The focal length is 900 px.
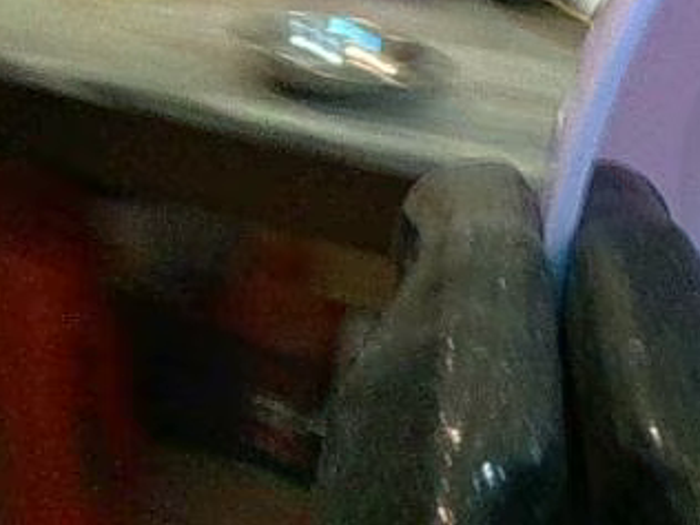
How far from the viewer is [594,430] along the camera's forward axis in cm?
6.3

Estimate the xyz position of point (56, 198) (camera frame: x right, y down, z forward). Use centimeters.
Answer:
(-31.1, -7.2, 99.2)

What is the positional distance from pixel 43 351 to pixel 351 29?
45.3 cm

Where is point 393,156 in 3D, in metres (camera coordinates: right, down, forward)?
(0.028, -0.068, 0.565)

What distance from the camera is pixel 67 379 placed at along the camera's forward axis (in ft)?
3.128

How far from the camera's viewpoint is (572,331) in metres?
0.070

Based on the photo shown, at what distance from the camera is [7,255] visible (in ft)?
2.959

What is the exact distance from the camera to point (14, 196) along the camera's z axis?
991mm

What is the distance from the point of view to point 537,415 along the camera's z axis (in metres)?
0.061

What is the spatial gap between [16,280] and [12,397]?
0.385ft

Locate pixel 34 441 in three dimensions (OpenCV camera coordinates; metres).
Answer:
(-0.308, 0.173, 0.946)

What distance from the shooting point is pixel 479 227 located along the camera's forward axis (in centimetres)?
7.5

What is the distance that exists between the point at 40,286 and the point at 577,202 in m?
0.890

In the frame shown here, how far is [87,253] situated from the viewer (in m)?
0.961

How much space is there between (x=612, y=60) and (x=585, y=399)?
0.100 ft

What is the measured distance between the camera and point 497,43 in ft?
2.820
